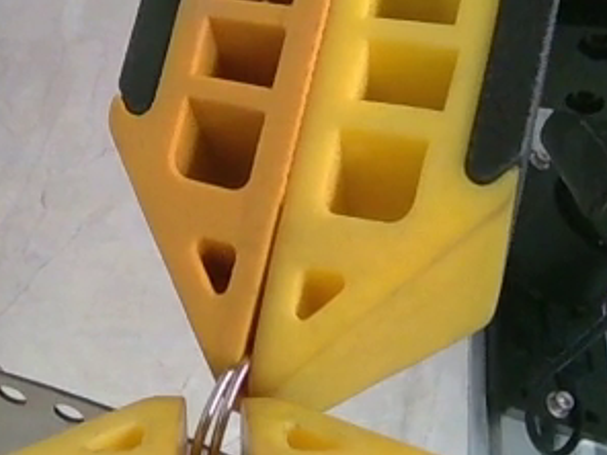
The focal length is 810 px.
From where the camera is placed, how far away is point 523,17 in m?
0.092

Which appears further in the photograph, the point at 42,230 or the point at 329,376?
the point at 42,230

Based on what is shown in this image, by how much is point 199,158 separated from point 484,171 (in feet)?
0.115

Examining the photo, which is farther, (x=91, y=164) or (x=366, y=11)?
(x=91, y=164)

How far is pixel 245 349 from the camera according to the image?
93 mm

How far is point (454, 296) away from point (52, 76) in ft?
1.383

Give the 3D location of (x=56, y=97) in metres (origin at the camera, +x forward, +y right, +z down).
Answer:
(0.461, -0.147, -0.077)

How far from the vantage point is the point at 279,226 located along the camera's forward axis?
0.309 ft

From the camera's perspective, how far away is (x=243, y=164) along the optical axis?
0.338ft

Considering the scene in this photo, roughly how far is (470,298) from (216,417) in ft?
0.106

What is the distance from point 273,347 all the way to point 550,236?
38.9cm

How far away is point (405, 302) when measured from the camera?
93 millimetres

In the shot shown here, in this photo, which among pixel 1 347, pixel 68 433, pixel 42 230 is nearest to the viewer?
pixel 68 433

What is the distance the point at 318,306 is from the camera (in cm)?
9.5

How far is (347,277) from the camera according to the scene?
92mm

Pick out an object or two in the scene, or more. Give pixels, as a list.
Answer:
- keyring (214, 431)

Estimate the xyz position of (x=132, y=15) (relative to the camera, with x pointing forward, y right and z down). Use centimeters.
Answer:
(52.4, -11.5, -14.3)

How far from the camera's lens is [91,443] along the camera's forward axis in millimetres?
79
